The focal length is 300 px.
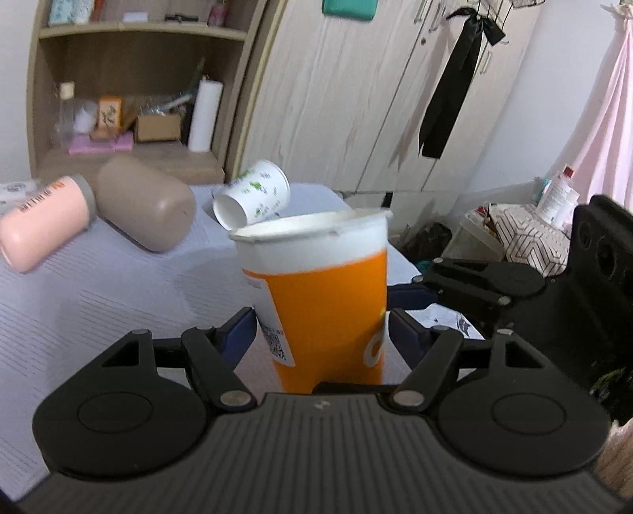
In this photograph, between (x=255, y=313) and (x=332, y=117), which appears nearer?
(x=255, y=313)

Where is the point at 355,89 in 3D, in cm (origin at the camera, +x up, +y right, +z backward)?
(37.2, 8.4, -64.2)

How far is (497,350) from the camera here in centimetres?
7.5

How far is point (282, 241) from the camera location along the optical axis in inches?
4.07

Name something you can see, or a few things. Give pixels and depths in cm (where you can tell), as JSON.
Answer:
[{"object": "pink tumbler", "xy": [44, 221]}, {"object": "beige tumbler", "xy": [146, 201], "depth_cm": 23.3}, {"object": "grey cloth-covered table", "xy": [99, 301], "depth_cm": 19.8}]

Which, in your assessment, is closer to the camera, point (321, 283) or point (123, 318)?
point (321, 283)

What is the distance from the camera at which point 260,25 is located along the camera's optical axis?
1.598 feet

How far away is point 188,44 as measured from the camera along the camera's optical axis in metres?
0.625

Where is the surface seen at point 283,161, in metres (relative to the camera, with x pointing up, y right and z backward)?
(0.196, -0.088, -0.681)

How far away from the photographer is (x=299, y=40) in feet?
1.621

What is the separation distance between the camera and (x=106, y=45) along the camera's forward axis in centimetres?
48.8

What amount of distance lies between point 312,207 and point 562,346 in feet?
1.268

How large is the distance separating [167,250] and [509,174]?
1364 millimetres

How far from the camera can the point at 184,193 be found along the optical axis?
0.256 m

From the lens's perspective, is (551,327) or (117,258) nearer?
(551,327)

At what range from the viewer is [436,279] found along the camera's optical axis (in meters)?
0.182

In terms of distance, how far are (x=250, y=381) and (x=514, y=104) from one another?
144.9cm

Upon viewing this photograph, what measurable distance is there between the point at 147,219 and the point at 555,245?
80.0cm
